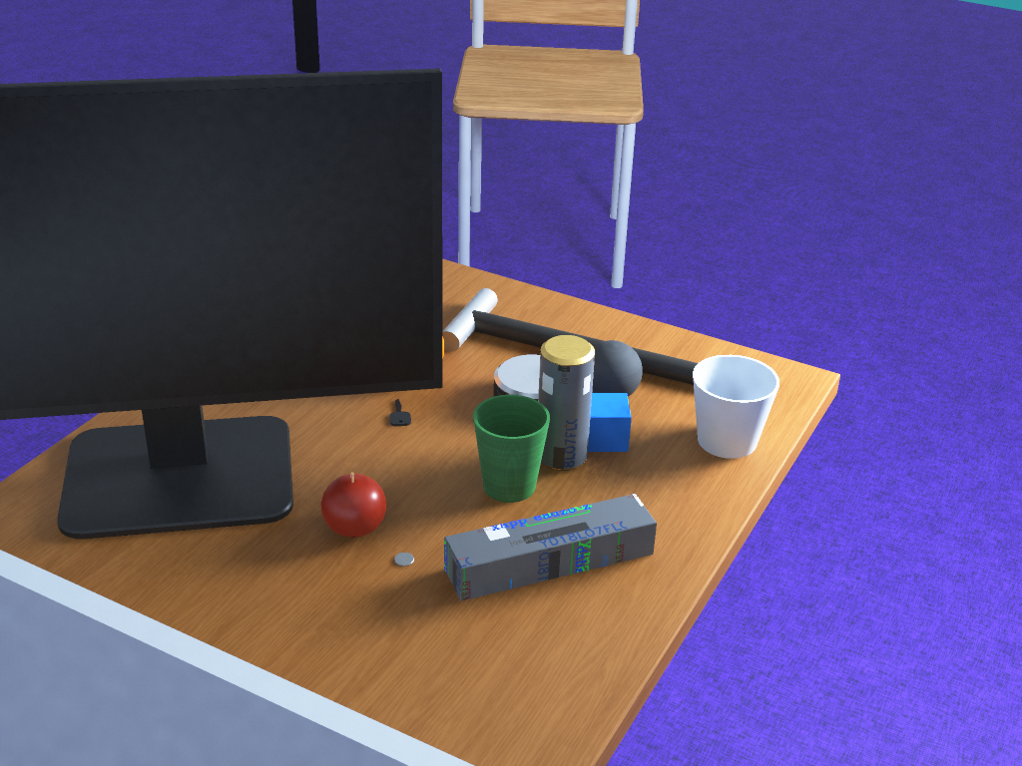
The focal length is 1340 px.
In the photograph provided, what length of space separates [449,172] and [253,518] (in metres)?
2.679

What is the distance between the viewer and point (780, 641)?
90.43 inches

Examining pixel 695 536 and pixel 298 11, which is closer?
pixel 695 536

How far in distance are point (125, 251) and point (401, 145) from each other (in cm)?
26.2

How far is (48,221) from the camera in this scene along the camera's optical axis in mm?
1155

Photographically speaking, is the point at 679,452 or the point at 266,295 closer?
the point at 266,295

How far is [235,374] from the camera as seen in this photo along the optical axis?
1272 millimetres

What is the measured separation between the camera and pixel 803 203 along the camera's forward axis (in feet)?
12.245

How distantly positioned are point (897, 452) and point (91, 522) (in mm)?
1924

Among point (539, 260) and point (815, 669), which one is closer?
point (815, 669)

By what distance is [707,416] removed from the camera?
1360 millimetres

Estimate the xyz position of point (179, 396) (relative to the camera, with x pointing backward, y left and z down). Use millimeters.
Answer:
(-1275, 316, 13)

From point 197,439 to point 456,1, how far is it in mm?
4107

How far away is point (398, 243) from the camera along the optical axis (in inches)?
48.20

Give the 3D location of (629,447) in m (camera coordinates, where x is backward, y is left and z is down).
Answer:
(-1.395, -0.123, 0.067)

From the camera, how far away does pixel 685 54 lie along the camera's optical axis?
4711 mm

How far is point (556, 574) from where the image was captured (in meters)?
1.220
